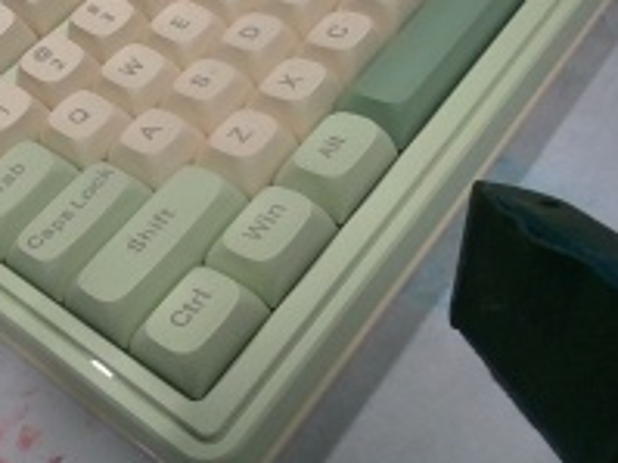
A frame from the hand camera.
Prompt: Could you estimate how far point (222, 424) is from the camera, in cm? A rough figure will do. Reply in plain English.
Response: Point (222, 424) is at a depth of 12 cm.

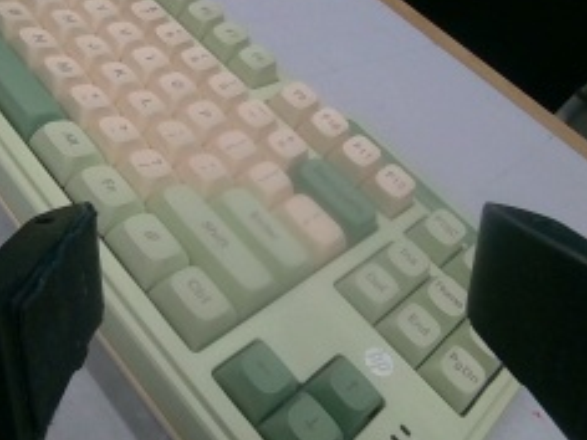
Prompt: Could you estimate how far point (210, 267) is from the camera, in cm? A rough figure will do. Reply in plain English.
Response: Point (210, 267) is at a depth of 17 cm.

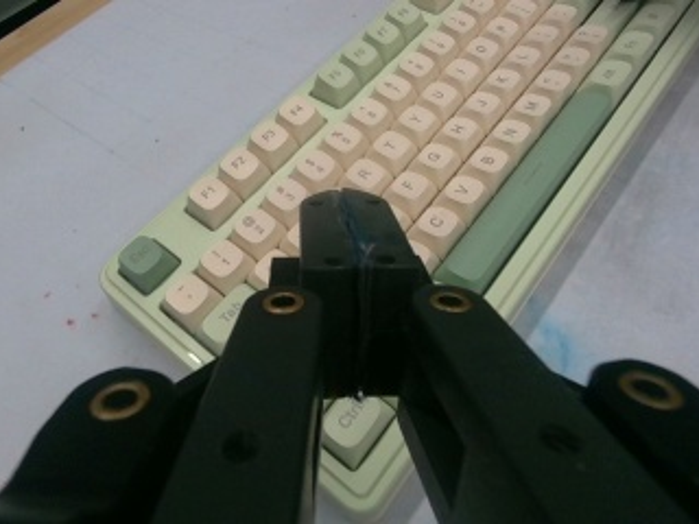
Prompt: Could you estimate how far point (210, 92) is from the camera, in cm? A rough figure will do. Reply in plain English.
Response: Point (210, 92) is at a depth of 29 cm.

